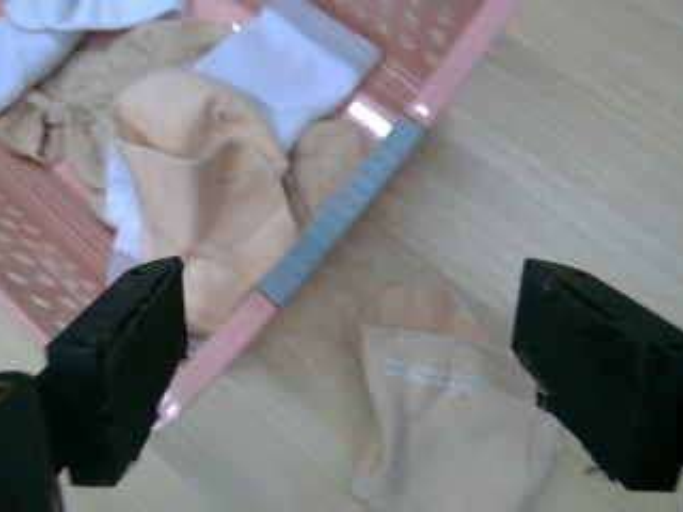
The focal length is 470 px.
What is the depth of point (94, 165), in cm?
24.5
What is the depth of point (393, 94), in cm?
24.7
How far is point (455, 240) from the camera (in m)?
0.23
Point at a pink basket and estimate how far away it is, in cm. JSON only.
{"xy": [3, 208], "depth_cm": 23.6}
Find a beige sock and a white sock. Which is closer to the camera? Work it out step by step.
Beige sock: pixel (462, 449), depth ≈ 21.7 cm
White sock: pixel (295, 58), depth ≈ 24.8 cm
Compare the depths: 21.7 < 24.8
Answer: beige sock
